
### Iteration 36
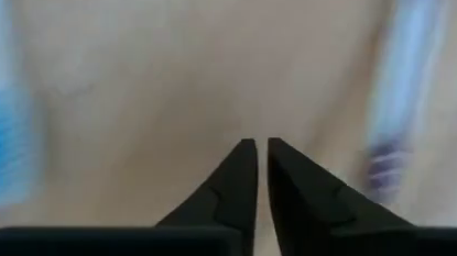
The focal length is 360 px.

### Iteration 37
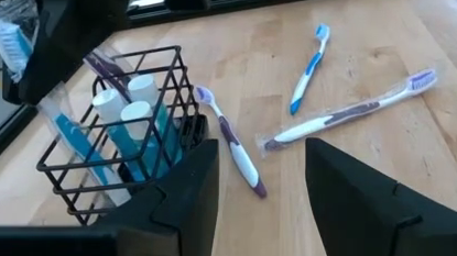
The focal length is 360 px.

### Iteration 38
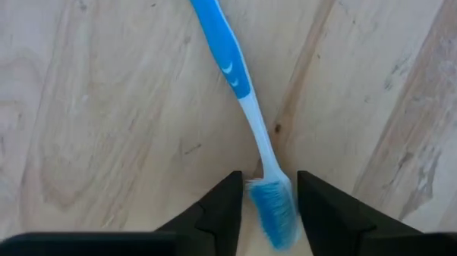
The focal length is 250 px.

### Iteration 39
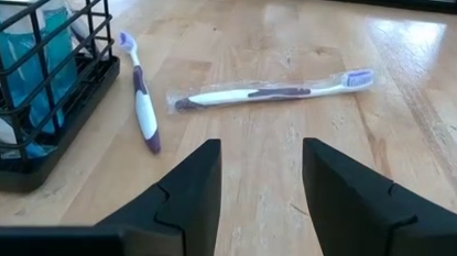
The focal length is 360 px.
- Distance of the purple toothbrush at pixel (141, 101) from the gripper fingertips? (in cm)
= 19.3
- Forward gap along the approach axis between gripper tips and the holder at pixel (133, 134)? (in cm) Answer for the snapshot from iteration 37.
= 13.8
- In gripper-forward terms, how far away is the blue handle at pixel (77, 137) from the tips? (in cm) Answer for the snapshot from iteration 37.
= 10.7
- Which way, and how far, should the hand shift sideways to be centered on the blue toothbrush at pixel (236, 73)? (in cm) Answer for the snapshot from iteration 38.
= 1.3 to the left
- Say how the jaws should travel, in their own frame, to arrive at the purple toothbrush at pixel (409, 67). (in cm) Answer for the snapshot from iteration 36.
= 5.4 to the right / 1.9 up / 2.3 forward
